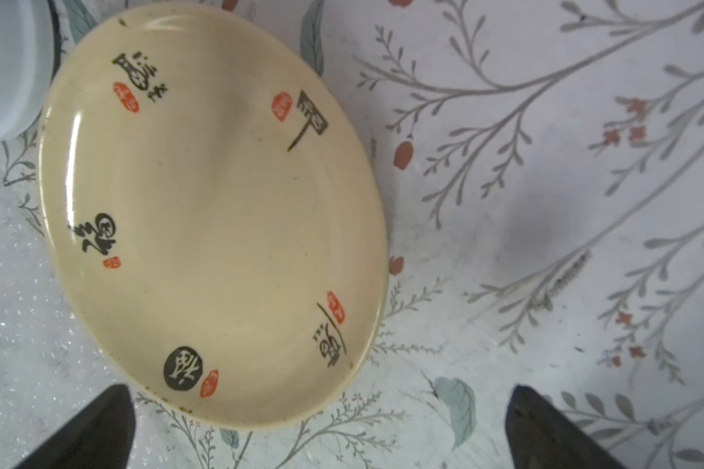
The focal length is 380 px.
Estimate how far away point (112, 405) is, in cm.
8.8
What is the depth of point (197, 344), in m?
0.18
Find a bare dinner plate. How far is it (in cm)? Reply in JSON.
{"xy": [209, 212], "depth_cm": 15.9}
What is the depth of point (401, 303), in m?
0.14
